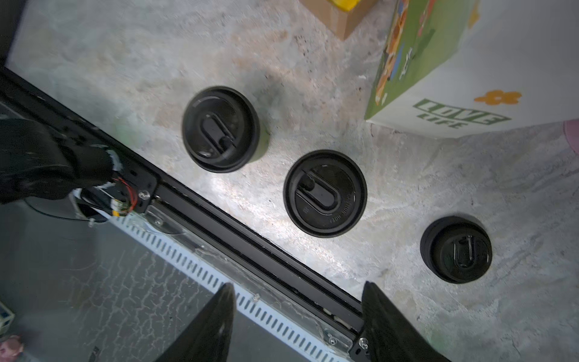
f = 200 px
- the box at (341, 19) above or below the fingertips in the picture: above
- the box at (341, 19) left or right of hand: right
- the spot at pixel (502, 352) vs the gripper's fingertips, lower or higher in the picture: lower
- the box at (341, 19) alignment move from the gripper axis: right by 6 centimeters, then up by 14 centimeters
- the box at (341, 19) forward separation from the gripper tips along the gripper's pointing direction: 26 centimeters
